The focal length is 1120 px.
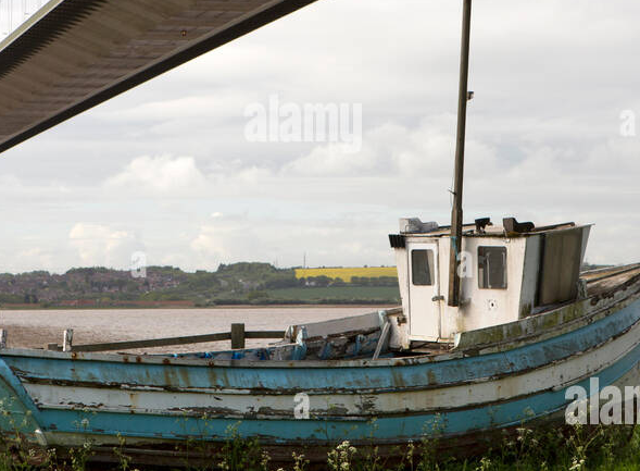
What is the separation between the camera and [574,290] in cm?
1342

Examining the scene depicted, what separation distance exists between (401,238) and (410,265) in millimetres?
345

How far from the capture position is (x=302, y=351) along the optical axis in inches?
510

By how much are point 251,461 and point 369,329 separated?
12.6ft

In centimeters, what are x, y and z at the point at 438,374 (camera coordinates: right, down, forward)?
(114, 133, 1083)

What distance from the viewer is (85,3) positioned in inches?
1219

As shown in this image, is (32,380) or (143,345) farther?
(143,345)

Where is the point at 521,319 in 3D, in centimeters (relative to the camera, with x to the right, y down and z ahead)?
(209, 87, 1172)

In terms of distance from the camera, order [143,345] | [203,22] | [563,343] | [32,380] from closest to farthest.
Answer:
[32,380] < [563,343] < [143,345] < [203,22]

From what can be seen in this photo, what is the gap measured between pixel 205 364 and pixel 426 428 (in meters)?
2.24

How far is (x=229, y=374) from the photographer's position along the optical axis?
406 inches

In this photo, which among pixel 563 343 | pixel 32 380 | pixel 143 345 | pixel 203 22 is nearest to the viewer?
pixel 32 380

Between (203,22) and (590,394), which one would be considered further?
(203,22)

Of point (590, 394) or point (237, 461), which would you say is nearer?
point (237, 461)

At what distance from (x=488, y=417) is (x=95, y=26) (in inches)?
951

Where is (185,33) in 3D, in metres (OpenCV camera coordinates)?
(-4.02, -6.04, 32.98)

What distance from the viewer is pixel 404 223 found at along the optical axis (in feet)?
44.5

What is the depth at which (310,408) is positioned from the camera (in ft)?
34.3

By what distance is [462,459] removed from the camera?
11174 millimetres

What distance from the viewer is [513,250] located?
12475mm

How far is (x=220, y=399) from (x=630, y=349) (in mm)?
5521

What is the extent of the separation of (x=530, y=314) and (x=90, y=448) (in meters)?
4.94

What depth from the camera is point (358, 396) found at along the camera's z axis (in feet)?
34.6
